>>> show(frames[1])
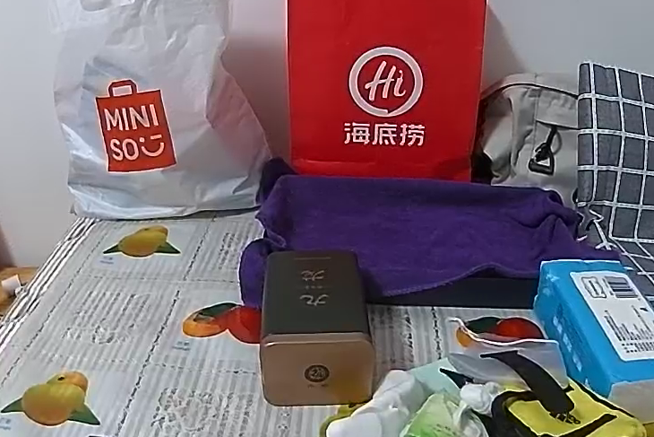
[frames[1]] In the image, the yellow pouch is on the right.
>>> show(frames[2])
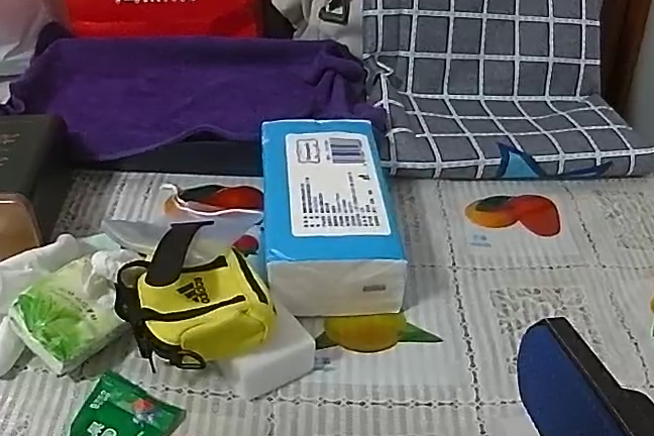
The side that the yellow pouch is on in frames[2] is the left.
